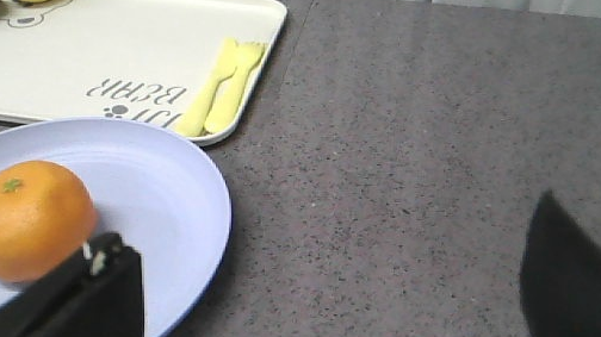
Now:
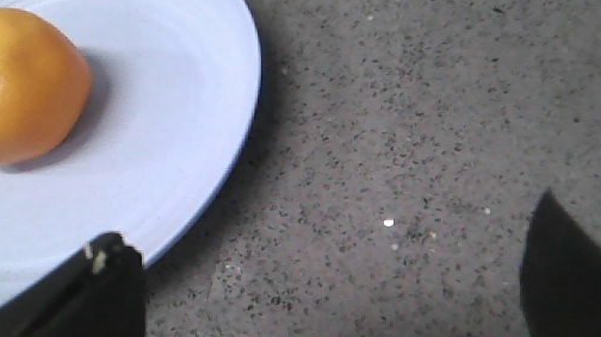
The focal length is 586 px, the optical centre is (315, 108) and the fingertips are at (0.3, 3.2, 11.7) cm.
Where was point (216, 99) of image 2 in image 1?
[189, 250]
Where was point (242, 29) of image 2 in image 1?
[218, 198]
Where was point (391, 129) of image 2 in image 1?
[320, 288]
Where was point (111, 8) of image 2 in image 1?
[115, 173]
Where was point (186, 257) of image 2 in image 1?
out of view
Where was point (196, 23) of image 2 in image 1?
[181, 191]
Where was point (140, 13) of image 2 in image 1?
[137, 179]
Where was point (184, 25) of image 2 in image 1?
[171, 191]
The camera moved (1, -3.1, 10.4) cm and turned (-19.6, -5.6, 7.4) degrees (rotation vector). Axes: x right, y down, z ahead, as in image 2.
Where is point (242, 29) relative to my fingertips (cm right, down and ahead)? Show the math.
Match in image 1: (218, 198)
Lens distortion: small
Without the rotation = (218, 198) rotated by (19.6, 5.6, -7.4) degrees = (276, 4)
Shift in x = 276 − 242 = 34 px
Pixels from centre = 276 − 315 = -39 px
Depth = (focal length × move right − pixels from centre × move ahead) / shift = (586 × 1 − (-39) × 10.4) / 34 = (586 − (-405.6)) / 34 = 991.6 / 34 = 29.2 cm
Right of the camera = (x − centre x) × depth / focal length = (242 − 315) × 29.2 / 586 = -3.6 cm
Down from the camera = (y − centre y) × depth / focal length = (29 − 108) × 29.2 / 586 = -3.9 cm
From the fingertips = (right, down, depth) − fingertips = (-3.6, -3.9, 29.2) − (0.3, 3.2, 11.7) = (-3.9, -7.1, 17.5) cm
Between the fingers? no
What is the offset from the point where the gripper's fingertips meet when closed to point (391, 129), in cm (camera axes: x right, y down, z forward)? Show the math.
Match in image 1: (320, 288)
Lens distortion: small
Without the rotation = (320, 288) rotated by (19.6, 5.6, -7.4) degrees = (386, 77)
Shift in y = 77 − 129 = -52 px
Pixels from centre = 77 − 108 = -31 px
Depth = (focal length × move down − pixels from centre × move ahead) / shift = (586 × (-3.1) − (-31) × 10.4) / (-52) = (-1816.6 − (-322.4)) / (-52) = -1494.2 / (-52) = 28.7 cm
Right of the camera = (x − centre x) × depth / focal length = (391 − 315) × 28.7 / 586 = 3.7 cm
Down from the camera = (y − centre y) × depth / focal length = (129 − 108) × 28.7 / 586 = 1.0 cm
From the fingertips = (right, down, depth) − fingertips = (3.7, 1.0, 28.7) − (0.3, 3.2, 11.7) = (3.4, -2.2, 17.0) cm
Between the fingers? no
